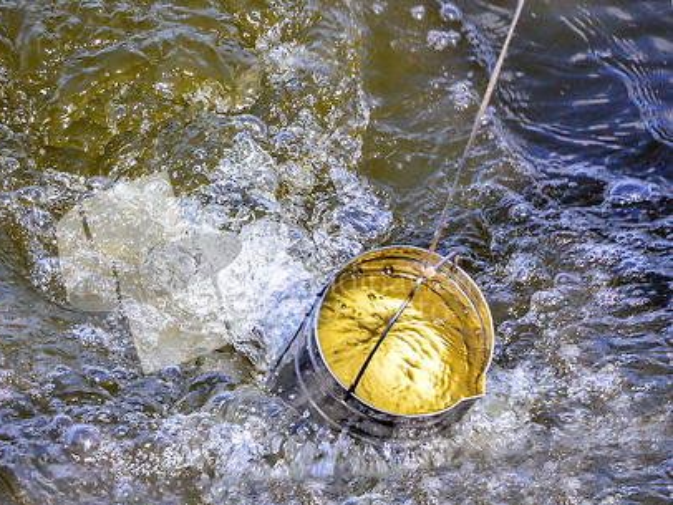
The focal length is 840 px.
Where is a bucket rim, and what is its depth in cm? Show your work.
Position in the image: (455, 270)
Opposite edges: (330, 278), (486, 373)
Size in pixels = √((486 − 330)² + (373 − 278)²) = 183 px
Actual size ≈ 22.9 cm
Distance = focal length × actual size / size in pixels = 840 × 22.9 / 183 = 105.1 cm
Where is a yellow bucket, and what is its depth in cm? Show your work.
Position in the image: (403, 358)
Opposite edges: (274, 391), (488, 310)
Size in pixels = √((488 − 274)² + (391 − 310)²) = 229 px
Actual size ≈ 30.5 cm
Distance = focal length × actual size / size in pixels = 840 × 30.5 / 229 = 111.9 cm
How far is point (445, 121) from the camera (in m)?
1.521
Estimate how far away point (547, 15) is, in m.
1.676
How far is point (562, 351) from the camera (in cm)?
125.0
